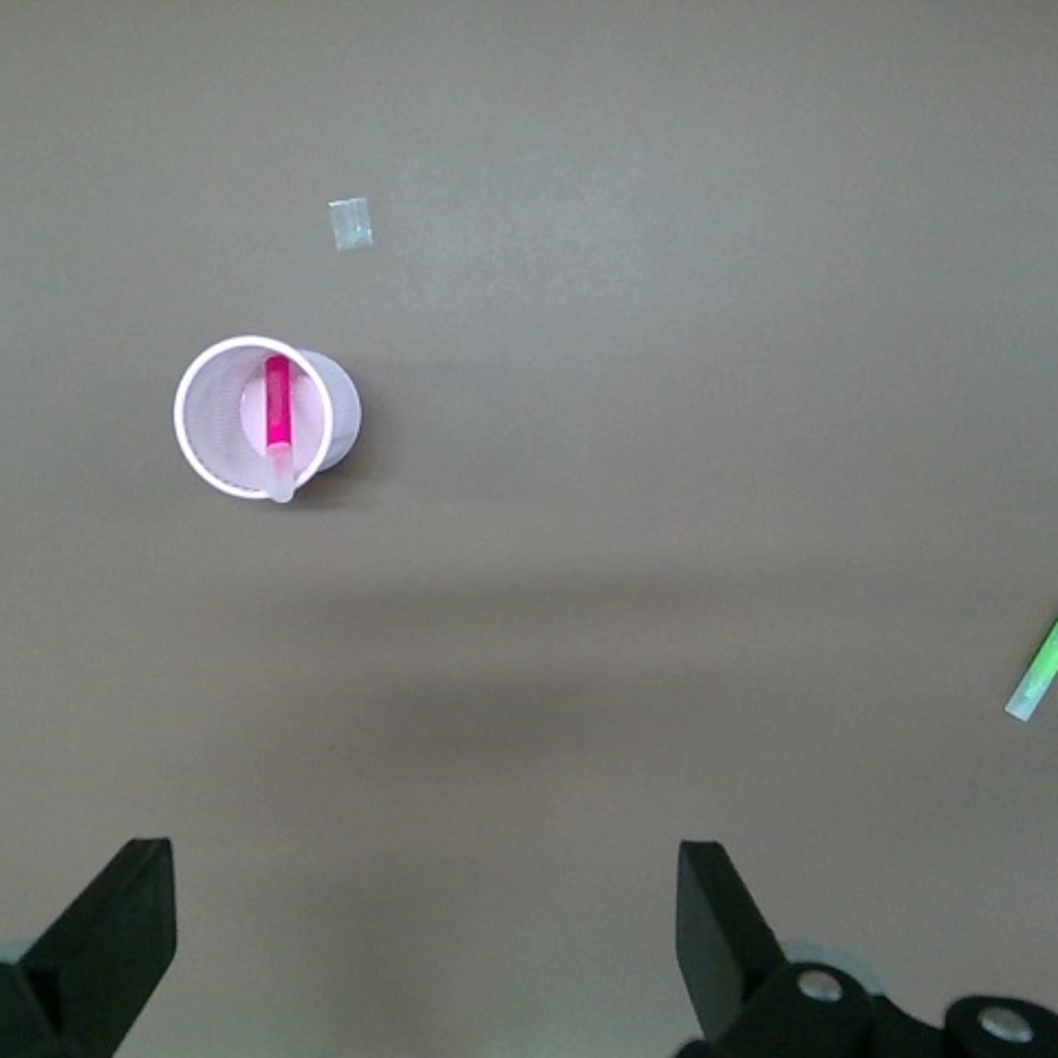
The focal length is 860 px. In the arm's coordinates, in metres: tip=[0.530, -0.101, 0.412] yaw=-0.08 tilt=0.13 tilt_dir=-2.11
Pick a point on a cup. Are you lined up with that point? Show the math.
Cup: at (219, 408)
Where the gripper would land: (502, 505)
Error right in the image: about -0.175 m
Error up in the image: about 0.069 m
Image right, in the arm's axes = (cos(yaw), sin(yaw)) = (cos(-0.08), sin(-0.08)) = (0.997, -0.080)
Image up, in the arm's axes = (-sin(yaw), cos(yaw)) = (0.080, 0.997)
Move = error right * image right + error up * image up = -0.175 * (0.997, -0.080) + 0.069 * (0.080, 0.997) = (-0.169, 0.083) m
Goal = tip + move = (0.530, -0.101) + (-0.169, 0.083) = (0.361, -0.018) m
Distance to move = sqrt((-0.169)^2 + 0.083^2) = 0.188 m
Lined up (within 0.02 m)? 0.188 >= 0.02, so no
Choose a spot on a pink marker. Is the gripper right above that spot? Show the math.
Pink marker: at (278, 424)
Where the gripper would land: (502, 505)
Error right in the image: about -0.129 m
Error up in the image: about 0.061 m
Image right, in the arm's axes = (cos(yaw), sin(yaw)) = (cos(-0.08), sin(-0.08)) = (0.997, -0.080)
Image up, in the arm's axes = (-sin(yaw), cos(yaw)) = (0.080, 0.997)
Move = error right * image right + error up * image up = -0.129 * (0.997, -0.080) + 0.061 * (0.080, 0.997) = (-0.124, 0.071) m
Goal = tip + move = (0.530, -0.101) + (-0.124, 0.071) = (0.406, -0.030) m
Distance to move = sqrt((-0.124)^2 + 0.071^2) = 0.143 m
Lined up (within 0.02 m)? 0.143 >= 0.02, so no
